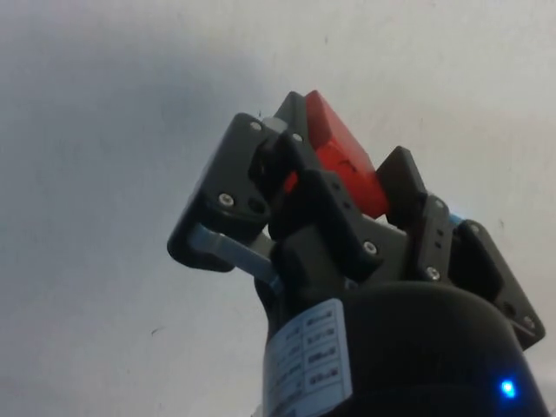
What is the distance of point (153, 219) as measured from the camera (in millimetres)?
424

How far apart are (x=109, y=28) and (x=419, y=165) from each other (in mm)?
254

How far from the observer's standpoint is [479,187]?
18.05 inches

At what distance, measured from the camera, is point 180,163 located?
0.396 meters

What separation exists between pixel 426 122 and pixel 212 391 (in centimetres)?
36.9

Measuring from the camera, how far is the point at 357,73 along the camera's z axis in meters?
0.372

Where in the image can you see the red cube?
[340, 162]

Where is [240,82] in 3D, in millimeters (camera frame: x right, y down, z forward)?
(-27, -92, 362)

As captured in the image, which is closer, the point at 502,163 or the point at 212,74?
the point at 212,74

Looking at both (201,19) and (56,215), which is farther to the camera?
(56,215)

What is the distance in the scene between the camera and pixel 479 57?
379 mm

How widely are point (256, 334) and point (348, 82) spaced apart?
0.277m

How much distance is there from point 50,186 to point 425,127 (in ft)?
0.935

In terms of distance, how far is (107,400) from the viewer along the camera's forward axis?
22.29 inches

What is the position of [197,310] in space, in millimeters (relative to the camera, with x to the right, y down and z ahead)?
(-78, 88, 500)

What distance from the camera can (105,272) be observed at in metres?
0.453

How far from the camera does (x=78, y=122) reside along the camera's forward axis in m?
0.363

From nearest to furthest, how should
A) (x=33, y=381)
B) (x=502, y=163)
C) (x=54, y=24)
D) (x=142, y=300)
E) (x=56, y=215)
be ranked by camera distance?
1. (x=54, y=24)
2. (x=56, y=215)
3. (x=502, y=163)
4. (x=142, y=300)
5. (x=33, y=381)
